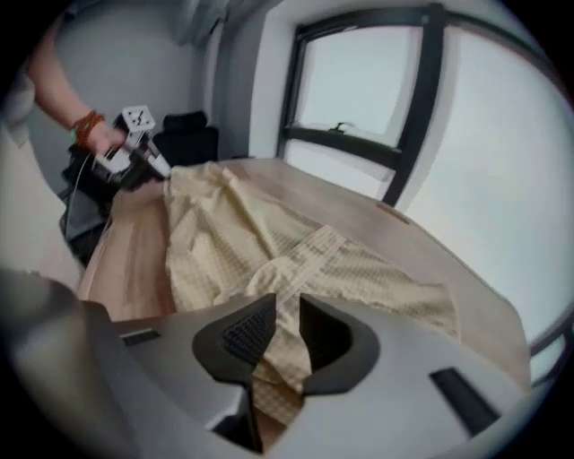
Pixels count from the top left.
Let me know whether point 345,222 is farther from the camera than 50 cm. Write 1 for yes and 0 for no.
0

Let me know whether point 336,275 is farther from the camera than 10 cm. Write 1 for yes and 0 for no.
1

Let me know whether point 365,208 is farther from the camera than 70 cm. Write 1 for yes and 0 for no.
0

Let me know whether point 247,316 is farther from the camera than 4 cm. Write 1 for yes and 0 for no.
1

Let me know whether point 273,324 is farther from the camera than 6 cm. Write 1 for yes and 0 for no.
1

